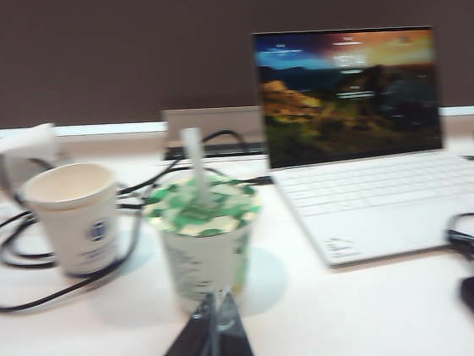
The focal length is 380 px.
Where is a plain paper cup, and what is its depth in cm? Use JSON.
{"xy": [72, 217], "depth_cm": 31.5}
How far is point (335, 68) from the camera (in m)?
0.577
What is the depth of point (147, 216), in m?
0.285
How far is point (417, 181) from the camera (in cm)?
52.0
